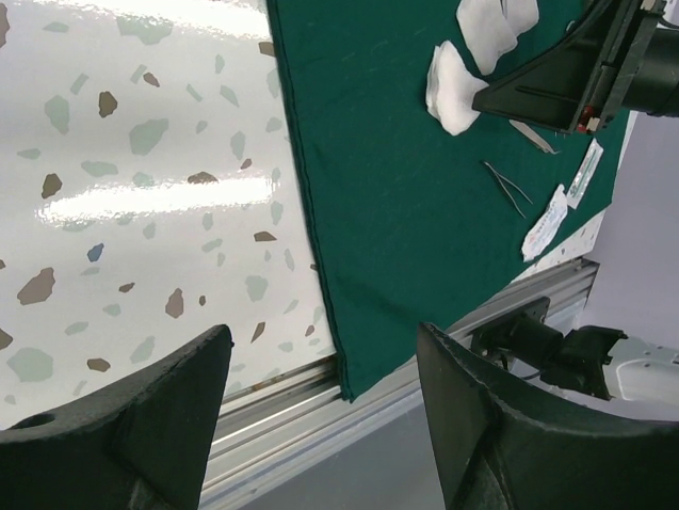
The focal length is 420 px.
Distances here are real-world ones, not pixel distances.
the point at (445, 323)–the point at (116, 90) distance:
395mm
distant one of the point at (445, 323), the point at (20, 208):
the point at (445, 323)
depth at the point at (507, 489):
69mm
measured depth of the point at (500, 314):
578mm
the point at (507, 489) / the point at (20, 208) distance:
233mm
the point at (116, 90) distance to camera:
208mm
